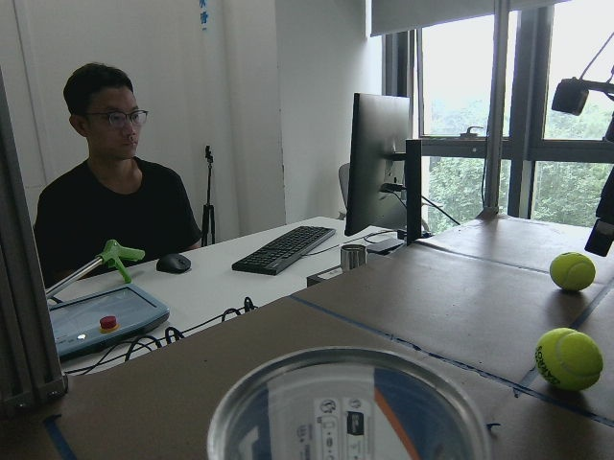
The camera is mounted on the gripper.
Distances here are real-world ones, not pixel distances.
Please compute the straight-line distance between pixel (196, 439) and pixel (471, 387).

0.31 m

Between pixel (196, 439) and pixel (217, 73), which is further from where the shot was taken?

pixel (217, 73)

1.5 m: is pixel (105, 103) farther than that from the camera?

no

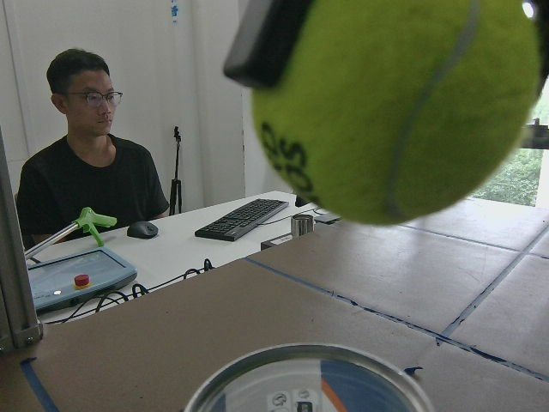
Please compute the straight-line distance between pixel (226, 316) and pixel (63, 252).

0.71 m

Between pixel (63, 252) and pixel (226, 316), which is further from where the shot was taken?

pixel (63, 252)

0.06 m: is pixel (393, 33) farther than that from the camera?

yes

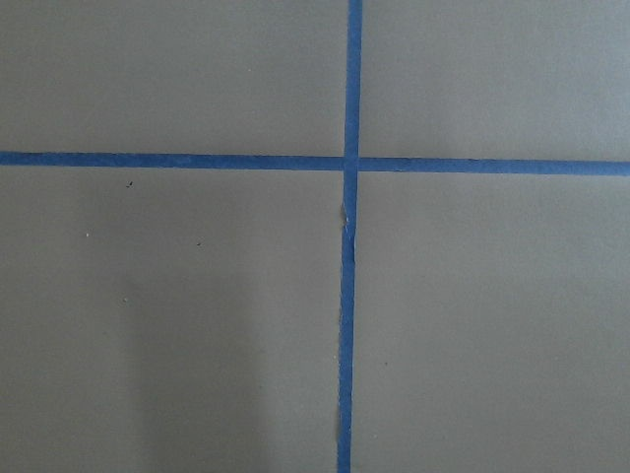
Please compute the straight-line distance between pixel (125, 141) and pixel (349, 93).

0.16 m

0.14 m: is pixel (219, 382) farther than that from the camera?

yes

